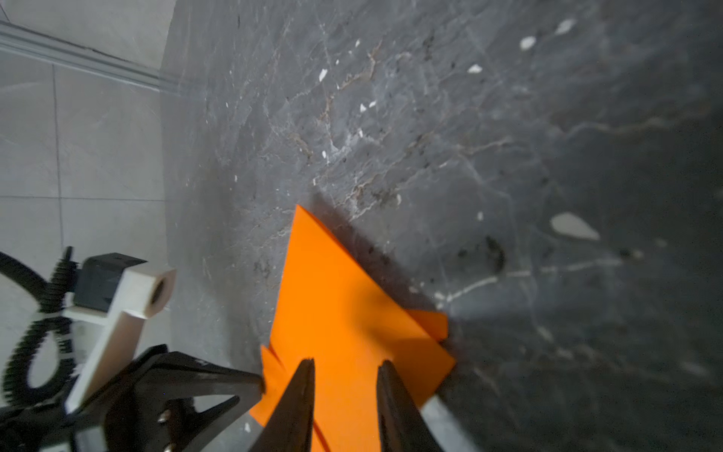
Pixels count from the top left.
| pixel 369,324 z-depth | 4 in. |
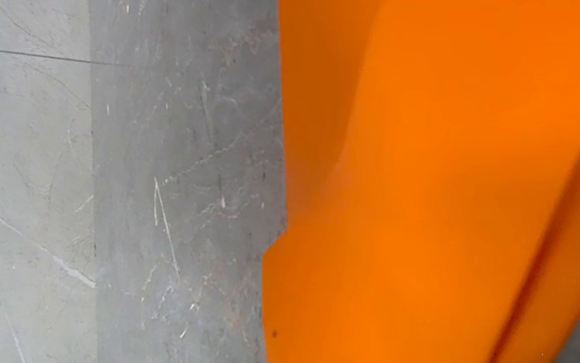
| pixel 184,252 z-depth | 9 in. |
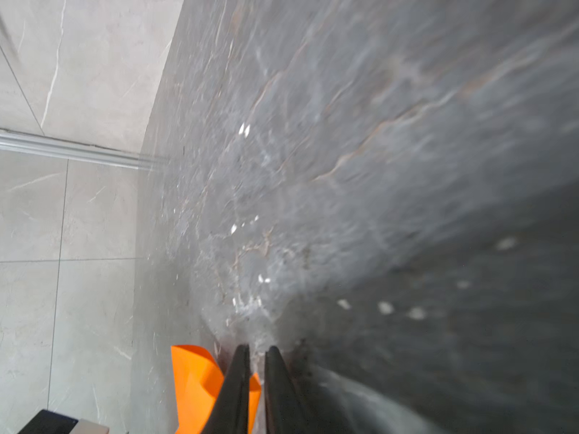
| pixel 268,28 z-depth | 5 in. |
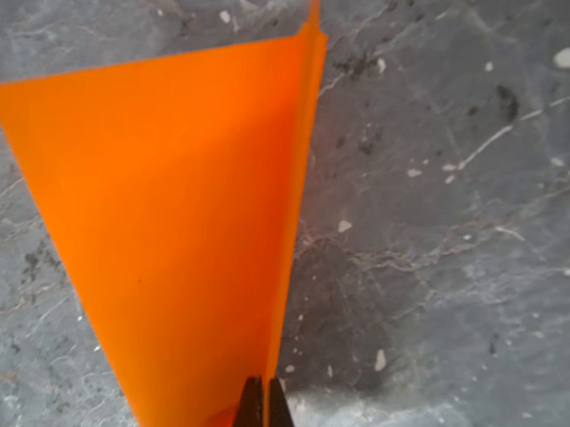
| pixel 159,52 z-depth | 4 in. |
